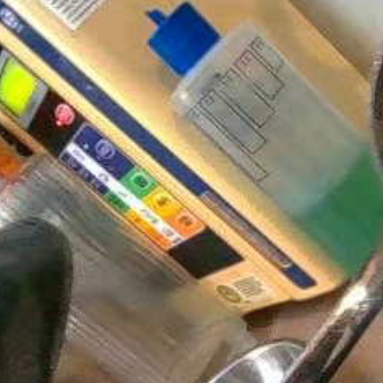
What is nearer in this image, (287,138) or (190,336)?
(287,138)

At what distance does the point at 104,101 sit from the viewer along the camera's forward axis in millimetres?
367

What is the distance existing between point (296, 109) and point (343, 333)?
8.98 inches

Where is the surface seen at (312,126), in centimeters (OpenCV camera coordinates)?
(5.9, -3.2, 31.8)

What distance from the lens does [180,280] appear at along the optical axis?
1.501 ft

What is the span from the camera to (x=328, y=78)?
1.348 feet

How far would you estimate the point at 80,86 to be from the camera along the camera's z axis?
0.370 meters

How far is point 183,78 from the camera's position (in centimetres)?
33.1

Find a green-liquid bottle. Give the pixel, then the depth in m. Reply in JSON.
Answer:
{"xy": [263, 140], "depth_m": 0.318}

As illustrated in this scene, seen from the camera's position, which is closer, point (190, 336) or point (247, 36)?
point (247, 36)

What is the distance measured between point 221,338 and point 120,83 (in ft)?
0.647

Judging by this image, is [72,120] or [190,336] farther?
[190,336]

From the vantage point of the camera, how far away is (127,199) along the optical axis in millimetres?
433

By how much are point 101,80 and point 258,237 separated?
4.98 inches

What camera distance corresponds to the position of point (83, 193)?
443 mm

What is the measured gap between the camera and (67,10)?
0.350m

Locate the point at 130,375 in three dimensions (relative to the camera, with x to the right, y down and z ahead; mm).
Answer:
(-44, 133, 466)

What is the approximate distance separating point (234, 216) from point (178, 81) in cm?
8.4
